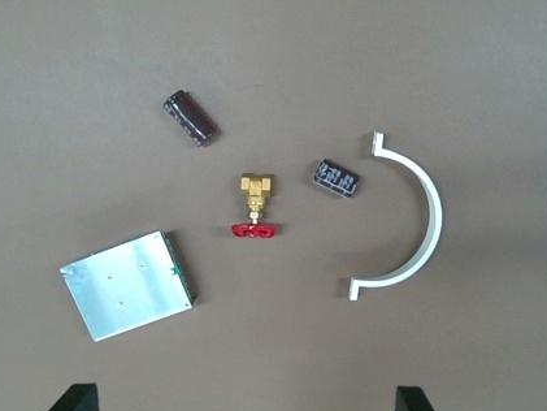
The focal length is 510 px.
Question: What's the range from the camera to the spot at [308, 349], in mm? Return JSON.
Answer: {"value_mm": 634}

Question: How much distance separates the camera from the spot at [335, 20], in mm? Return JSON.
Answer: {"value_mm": 572}

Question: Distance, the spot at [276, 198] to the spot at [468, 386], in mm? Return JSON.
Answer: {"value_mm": 347}

